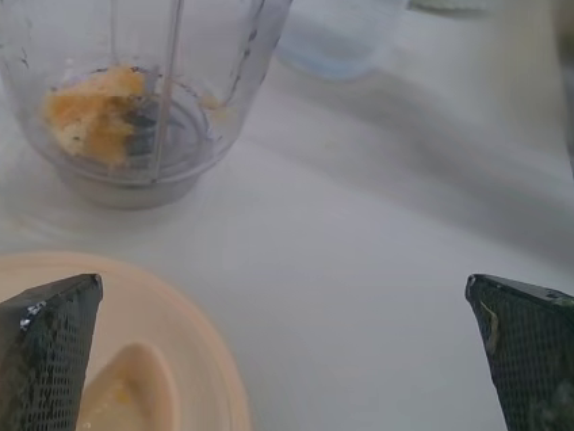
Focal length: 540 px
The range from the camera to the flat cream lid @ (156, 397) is 6.2 inches.
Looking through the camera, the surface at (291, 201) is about 10.3 inches away.
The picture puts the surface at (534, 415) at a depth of 3.1 inches.
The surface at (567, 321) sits 2.9 inches from the camera.
